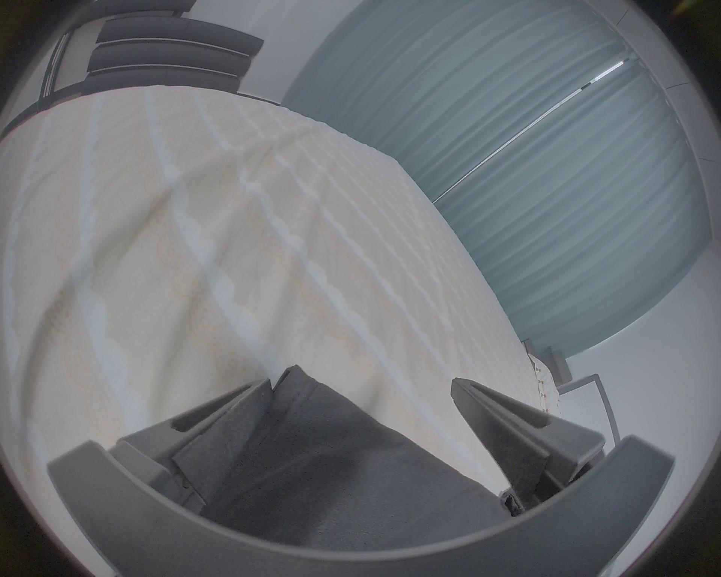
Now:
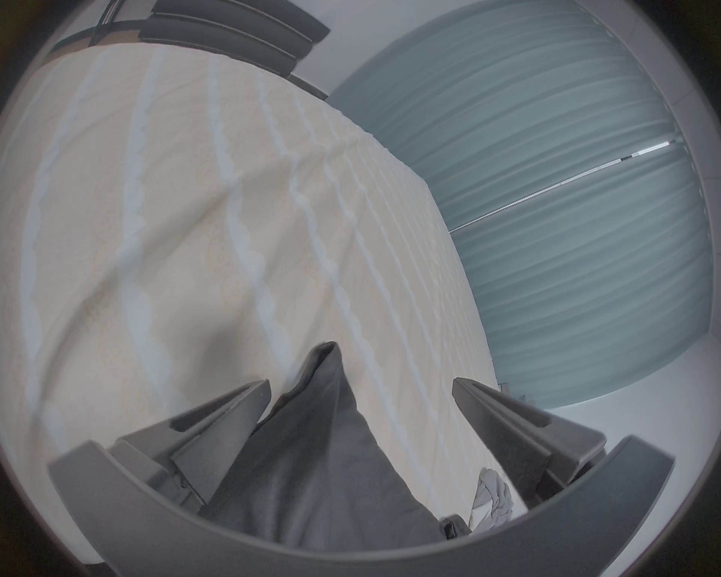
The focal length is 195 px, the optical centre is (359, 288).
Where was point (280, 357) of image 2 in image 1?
[248, 342]
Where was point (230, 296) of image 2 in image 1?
[183, 285]
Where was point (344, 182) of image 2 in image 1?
[300, 165]
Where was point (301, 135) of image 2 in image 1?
[246, 133]
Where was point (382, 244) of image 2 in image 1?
[354, 216]
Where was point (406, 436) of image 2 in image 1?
[430, 412]
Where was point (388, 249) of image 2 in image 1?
[362, 219]
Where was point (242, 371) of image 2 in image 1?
[205, 360]
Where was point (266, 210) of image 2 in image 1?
[214, 201]
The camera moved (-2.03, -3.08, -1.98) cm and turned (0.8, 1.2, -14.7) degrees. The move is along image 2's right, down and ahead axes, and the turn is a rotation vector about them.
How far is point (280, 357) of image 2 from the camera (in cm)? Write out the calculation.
Same point in image 1: (248, 342)
Lens distortion: too large to triangulate
Estimated depth ≈ 11.9 cm
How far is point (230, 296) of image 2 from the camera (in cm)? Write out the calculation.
Same point in image 1: (183, 285)
Lens distortion: too large to triangulate
Estimated depth ≈ 10.6 cm
